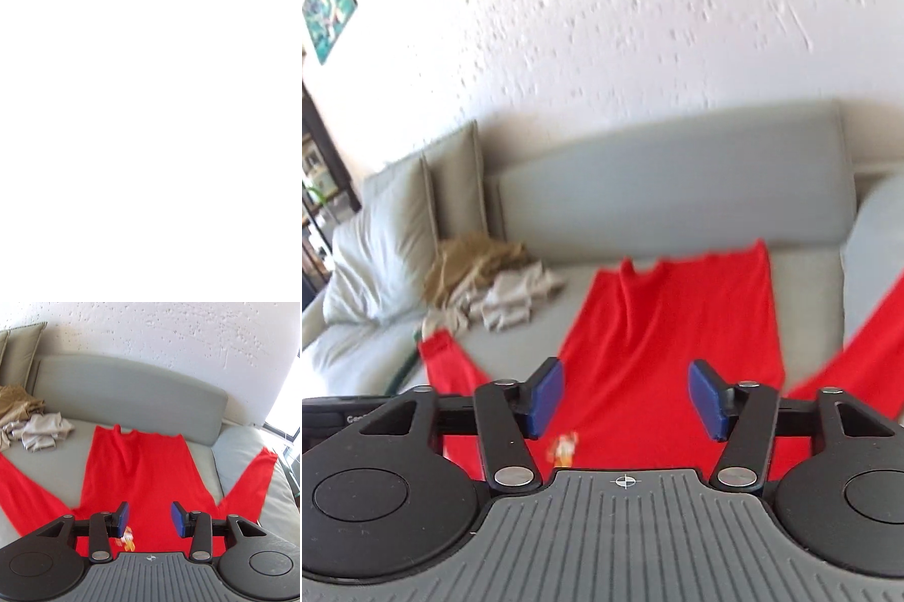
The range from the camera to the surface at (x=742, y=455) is 65 mm.
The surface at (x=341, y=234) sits 1314 mm from the camera.
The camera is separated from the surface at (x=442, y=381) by 689 mm.
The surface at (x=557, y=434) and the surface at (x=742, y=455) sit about 452 mm from each other.
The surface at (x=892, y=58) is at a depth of 440 mm.
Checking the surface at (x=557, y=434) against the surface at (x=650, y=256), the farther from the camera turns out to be the surface at (x=650, y=256).
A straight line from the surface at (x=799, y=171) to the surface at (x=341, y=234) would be 1641 mm long.
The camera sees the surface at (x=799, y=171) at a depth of 573 mm.
